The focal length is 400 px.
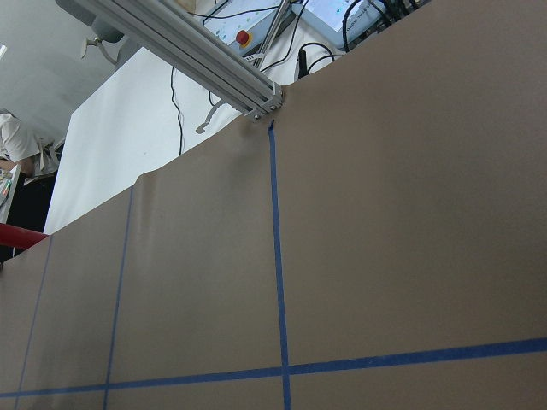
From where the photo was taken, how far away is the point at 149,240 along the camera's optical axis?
738mm

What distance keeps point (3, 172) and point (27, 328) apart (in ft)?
4.82

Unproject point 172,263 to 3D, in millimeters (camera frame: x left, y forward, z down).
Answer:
(173, 670, 101)

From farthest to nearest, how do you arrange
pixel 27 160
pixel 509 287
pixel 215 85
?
pixel 27 160 > pixel 215 85 > pixel 509 287

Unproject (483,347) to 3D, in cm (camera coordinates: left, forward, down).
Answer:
(-17.6, 33.2, 12.1)

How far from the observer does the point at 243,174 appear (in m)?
0.62

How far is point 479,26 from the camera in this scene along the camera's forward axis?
0.43m

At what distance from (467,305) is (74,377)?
738 mm

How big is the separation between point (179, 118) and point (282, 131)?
0.53 meters

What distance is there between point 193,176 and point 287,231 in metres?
0.26

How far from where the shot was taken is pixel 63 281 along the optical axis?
93.8 centimetres

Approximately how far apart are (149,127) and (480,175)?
0.96 meters

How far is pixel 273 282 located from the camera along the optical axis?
50.7cm

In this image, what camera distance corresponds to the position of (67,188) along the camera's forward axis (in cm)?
141.6

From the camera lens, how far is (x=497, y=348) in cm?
32.6

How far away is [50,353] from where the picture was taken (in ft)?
2.85

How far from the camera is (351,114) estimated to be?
51.0cm

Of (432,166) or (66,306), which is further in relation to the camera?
(66,306)

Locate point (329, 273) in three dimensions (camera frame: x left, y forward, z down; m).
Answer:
(-0.063, 0.457, 0.081)

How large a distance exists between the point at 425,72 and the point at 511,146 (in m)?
0.14

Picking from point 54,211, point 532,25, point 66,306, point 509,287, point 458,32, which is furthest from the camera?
point 54,211

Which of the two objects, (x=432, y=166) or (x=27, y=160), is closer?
(x=432, y=166)

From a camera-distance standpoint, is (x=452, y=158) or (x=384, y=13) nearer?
(x=452, y=158)
